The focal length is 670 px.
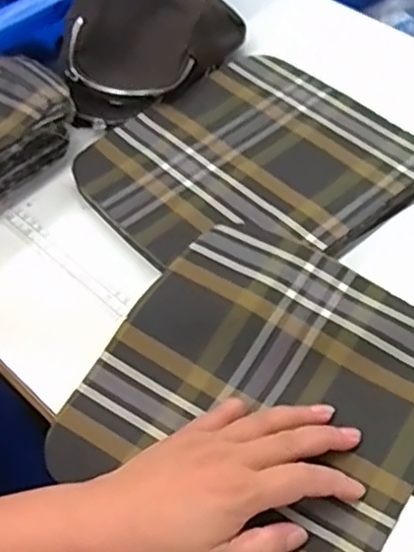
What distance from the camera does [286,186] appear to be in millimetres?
562

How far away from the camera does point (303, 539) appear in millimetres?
391

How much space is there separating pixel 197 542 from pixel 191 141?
365 millimetres

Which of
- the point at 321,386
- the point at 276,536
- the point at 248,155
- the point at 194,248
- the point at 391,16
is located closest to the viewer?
the point at 276,536

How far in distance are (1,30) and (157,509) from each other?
1.612ft

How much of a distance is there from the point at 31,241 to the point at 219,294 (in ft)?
0.59

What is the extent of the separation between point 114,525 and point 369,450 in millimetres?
171

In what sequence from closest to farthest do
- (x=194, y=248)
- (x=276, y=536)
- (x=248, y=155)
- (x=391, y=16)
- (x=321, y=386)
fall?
(x=276, y=536), (x=321, y=386), (x=194, y=248), (x=248, y=155), (x=391, y=16)

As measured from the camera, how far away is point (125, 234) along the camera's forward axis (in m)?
0.55

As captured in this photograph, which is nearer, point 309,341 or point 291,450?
point 291,450

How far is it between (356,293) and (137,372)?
17.2 centimetres

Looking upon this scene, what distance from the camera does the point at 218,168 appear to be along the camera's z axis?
0.58 metres

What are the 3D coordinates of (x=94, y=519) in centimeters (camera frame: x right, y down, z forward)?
(-6.3, 13.6, 37.3)

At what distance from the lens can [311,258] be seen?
0.51 m

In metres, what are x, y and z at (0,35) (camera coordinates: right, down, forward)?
(-0.197, -0.229, 0.660)

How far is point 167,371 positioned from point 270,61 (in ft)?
1.19

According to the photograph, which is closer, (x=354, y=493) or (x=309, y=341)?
(x=354, y=493)

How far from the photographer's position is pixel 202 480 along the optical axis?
1.261ft

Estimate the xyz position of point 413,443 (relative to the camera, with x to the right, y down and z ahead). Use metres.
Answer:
(0.136, 0.110, 0.430)

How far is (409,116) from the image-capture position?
816 mm

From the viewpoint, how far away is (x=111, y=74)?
2.141ft

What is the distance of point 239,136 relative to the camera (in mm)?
607

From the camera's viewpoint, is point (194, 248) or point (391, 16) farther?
point (391, 16)
